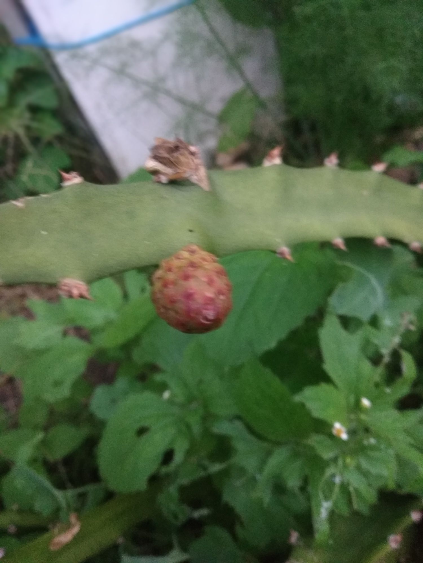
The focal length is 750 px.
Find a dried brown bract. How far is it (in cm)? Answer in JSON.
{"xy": [176, 162], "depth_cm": 28.1}
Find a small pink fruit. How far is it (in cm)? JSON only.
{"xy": [192, 290], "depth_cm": 24.2}
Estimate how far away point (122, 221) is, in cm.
28.4
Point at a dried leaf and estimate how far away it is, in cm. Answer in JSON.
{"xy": [66, 533], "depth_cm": 33.2}
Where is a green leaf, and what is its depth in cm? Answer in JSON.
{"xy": [268, 300], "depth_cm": 37.3}
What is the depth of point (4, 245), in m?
0.27
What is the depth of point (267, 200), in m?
0.31
